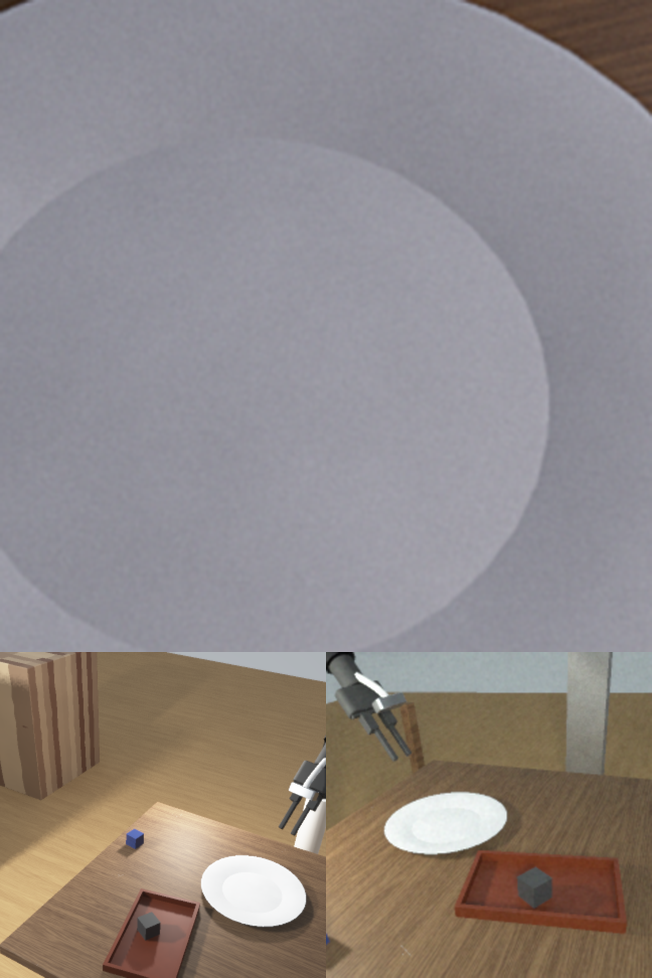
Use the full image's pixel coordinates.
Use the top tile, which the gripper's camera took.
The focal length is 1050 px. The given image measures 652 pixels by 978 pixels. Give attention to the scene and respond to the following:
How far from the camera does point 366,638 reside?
237 mm

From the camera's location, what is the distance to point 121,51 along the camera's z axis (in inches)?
12.31

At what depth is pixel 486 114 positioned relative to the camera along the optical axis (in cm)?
31.2

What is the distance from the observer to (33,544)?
24.0cm

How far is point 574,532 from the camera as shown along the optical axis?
252 mm

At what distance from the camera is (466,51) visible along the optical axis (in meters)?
0.320

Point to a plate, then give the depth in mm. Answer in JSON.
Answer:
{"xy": [250, 426], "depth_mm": 262}

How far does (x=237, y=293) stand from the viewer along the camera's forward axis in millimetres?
283
